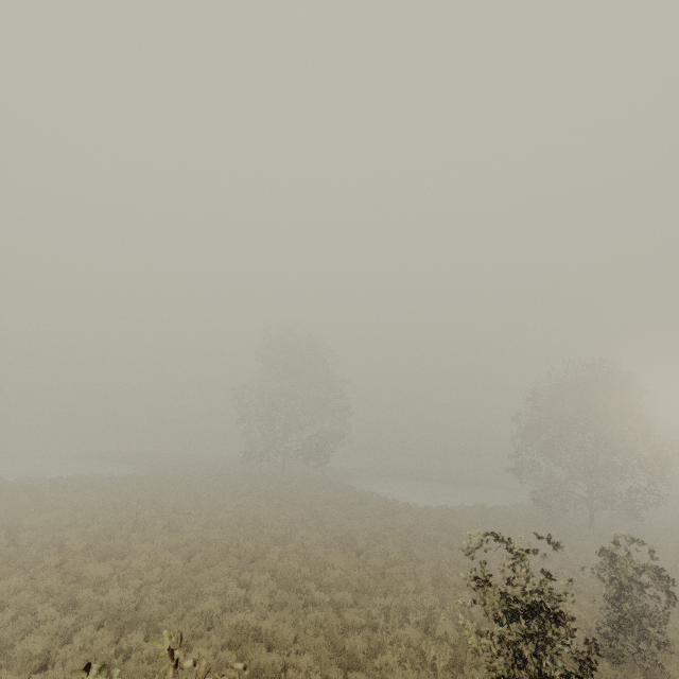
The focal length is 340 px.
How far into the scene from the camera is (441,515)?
92.6 feet

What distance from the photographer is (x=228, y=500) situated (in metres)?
24.1

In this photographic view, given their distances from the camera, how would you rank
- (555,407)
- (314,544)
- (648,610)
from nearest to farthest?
(648,610) < (314,544) < (555,407)

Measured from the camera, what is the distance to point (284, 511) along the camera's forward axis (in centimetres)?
2312

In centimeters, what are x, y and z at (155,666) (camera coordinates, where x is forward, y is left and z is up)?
(786, 426, -758)

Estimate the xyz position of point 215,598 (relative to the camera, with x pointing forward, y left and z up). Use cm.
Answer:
(1034, 376, -790)

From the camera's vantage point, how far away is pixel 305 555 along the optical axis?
51.9 ft

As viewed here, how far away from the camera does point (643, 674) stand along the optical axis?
979 cm

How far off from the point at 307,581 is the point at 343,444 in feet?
98.9

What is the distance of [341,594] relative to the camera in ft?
37.0

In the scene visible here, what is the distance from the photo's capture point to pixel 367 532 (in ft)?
66.2

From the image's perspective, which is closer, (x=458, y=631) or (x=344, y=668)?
(x=344, y=668)

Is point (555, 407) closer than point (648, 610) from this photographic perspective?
No

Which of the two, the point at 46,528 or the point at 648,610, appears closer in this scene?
the point at 648,610

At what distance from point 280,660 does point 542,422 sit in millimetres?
29638

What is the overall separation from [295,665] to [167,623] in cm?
386

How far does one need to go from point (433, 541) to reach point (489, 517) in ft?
38.5

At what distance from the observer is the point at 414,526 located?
23.0 meters

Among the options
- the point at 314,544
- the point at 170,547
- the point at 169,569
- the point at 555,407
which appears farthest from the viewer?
the point at 555,407

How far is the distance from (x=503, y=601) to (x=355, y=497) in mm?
27090
